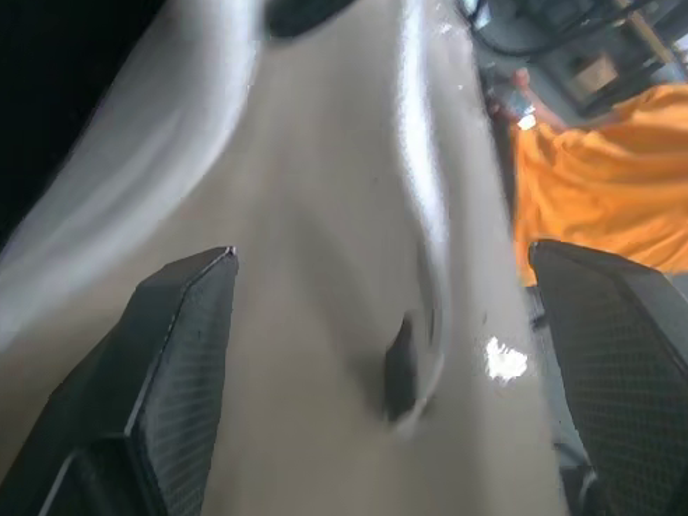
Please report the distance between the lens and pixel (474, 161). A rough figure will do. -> Roughly 24 centimeters
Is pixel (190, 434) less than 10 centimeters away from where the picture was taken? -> Yes
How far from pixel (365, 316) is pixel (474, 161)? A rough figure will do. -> Roughly 13 centimeters
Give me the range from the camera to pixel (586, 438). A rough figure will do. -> Roughly 8 centimeters
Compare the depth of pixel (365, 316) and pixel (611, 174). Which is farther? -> Pixel (611, 174)
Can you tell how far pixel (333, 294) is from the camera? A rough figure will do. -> Roughly 14 centimeters
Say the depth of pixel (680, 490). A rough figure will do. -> Roughly 6 centimeters
